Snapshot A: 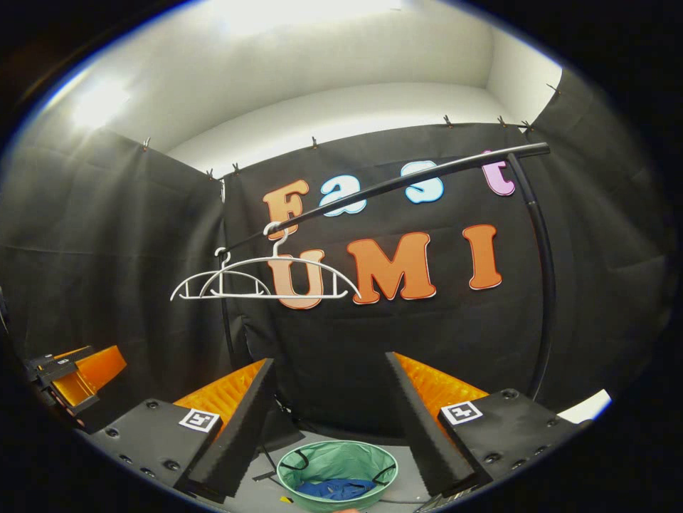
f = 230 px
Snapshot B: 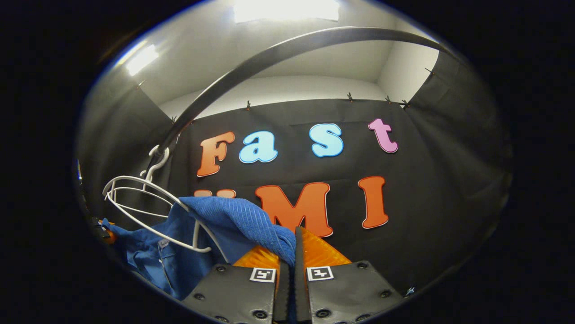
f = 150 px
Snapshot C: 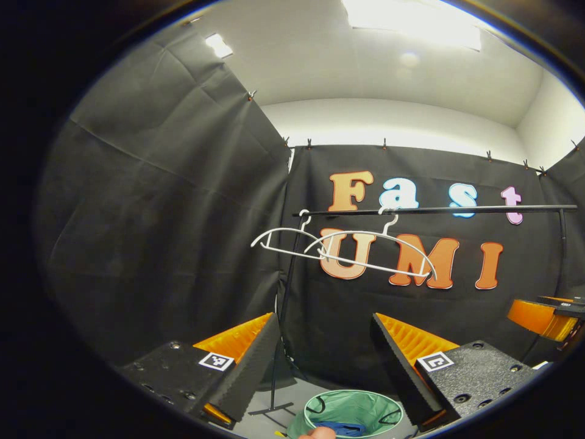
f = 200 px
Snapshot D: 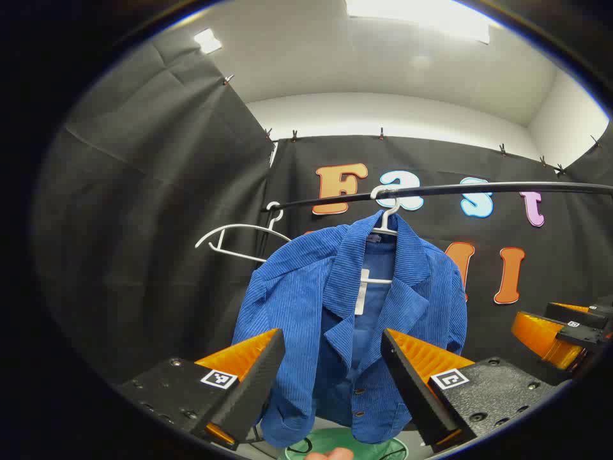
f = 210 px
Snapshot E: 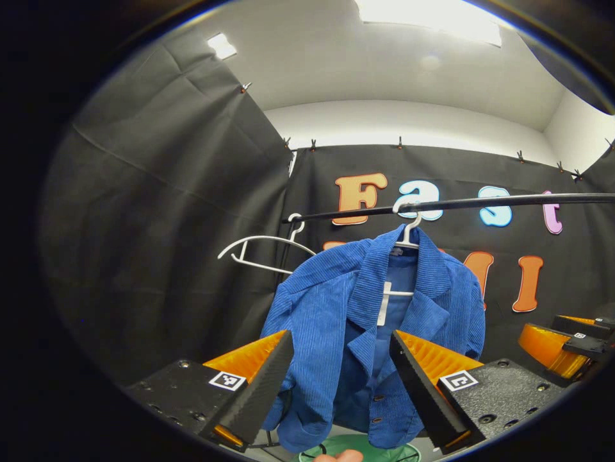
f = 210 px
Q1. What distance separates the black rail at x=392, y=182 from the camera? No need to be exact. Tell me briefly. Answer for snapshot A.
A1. Its depth is about 0.36 m.

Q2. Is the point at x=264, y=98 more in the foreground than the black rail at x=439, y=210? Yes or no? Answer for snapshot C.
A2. no

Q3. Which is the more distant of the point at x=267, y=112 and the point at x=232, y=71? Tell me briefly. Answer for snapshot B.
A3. The point at x=267, y=112 sits farther back.

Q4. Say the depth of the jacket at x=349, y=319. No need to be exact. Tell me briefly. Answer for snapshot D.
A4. About 0.27 m from the camera.

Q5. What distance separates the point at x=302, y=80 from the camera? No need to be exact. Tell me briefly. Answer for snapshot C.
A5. Roughly 1.73 m.

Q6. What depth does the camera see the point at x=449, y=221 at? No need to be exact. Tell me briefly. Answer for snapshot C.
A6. Its depth is about 0.79 m.

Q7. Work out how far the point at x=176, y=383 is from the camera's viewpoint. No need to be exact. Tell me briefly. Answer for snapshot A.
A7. The camera is 0.67 m from the point at x=176, y=383.

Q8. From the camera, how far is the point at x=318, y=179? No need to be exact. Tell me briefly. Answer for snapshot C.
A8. Maybe 1.25 m.

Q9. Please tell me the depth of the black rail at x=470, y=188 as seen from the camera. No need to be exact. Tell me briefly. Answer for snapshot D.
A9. The depth is 0.24 m.

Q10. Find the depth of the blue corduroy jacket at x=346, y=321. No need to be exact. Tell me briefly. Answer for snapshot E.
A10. Around 0.28 m.

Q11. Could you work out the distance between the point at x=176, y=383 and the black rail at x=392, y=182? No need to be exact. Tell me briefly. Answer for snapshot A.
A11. Approximately 1.18 m.

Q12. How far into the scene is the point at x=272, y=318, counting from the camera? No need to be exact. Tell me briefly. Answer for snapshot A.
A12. Close to 1.19 m.

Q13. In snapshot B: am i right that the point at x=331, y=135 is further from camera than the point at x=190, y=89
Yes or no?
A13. no

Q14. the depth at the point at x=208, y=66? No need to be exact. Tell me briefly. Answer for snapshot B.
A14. 1.29 m from the camera.

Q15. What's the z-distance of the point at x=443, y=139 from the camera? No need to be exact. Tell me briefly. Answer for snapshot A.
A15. Maybe 1.01 m.

